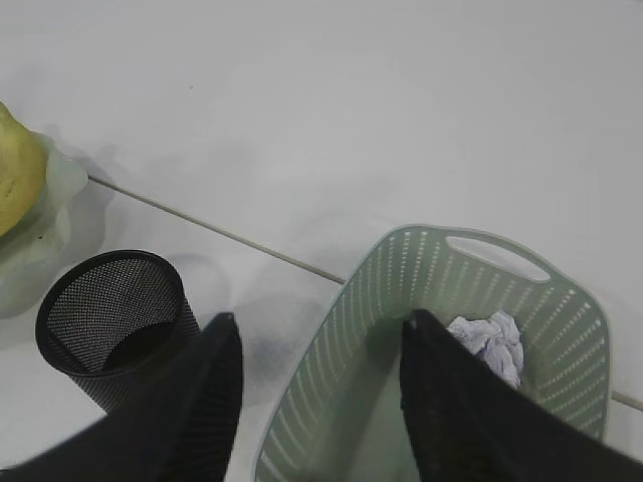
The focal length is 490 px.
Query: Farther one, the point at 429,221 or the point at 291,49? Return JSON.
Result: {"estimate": "point at 291,49"}
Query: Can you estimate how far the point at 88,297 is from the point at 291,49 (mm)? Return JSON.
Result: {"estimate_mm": 427}
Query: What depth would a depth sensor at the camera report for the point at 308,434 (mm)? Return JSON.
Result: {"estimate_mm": 322}
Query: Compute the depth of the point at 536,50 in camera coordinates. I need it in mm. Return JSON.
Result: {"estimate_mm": 617}
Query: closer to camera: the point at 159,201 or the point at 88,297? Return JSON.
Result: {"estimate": "point at 88,297"}
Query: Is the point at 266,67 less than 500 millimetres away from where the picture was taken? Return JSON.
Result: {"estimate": false}
